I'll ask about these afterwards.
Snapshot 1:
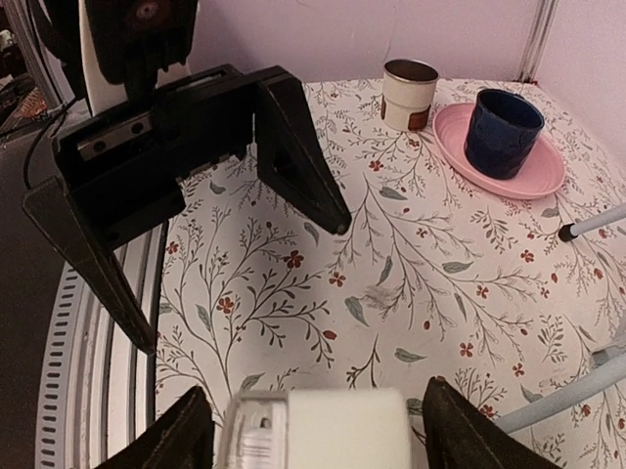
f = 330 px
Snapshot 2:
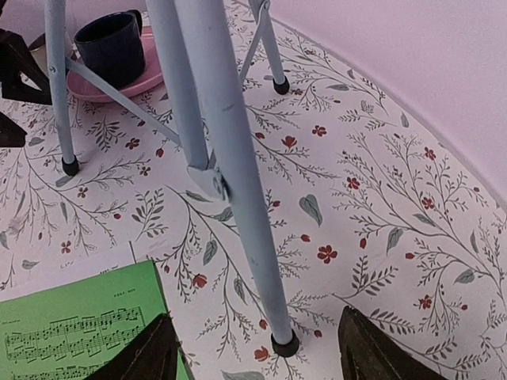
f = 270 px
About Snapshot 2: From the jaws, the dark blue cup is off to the left as seen in the photo.
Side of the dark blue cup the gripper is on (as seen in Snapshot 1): left
